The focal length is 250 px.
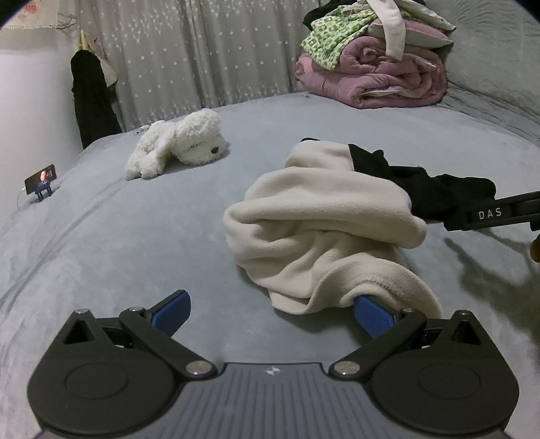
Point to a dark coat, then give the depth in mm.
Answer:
(91, 101), 1640 mm

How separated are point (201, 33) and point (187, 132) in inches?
80.92

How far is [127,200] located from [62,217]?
216 mm

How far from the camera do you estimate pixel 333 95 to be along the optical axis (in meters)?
0.95

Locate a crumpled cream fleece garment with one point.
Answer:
(321,216)

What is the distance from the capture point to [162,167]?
513 mm

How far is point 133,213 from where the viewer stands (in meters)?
0.39

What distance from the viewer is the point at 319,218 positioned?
0.599ft

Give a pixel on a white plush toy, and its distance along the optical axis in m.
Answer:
(179,145), 0.493 m

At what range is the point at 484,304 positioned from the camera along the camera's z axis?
0.511 feet

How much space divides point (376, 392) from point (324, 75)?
1.23m

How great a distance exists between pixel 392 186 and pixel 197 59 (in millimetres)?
2415

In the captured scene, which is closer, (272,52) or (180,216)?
(180,216)

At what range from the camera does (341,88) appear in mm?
859

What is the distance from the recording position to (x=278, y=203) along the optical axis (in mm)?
201

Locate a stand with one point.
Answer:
(43, 188)

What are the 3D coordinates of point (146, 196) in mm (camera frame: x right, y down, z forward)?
(-240, -73, 433)

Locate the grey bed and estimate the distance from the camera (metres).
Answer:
(101, 253), 0.303 metres

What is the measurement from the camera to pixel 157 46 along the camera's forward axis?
5.489 ft

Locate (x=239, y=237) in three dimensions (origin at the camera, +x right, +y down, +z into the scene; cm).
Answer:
(-2.9, 0.2, 21.5)

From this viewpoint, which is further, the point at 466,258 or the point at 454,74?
the point at 454,74

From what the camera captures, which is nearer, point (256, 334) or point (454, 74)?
point (256, 334)
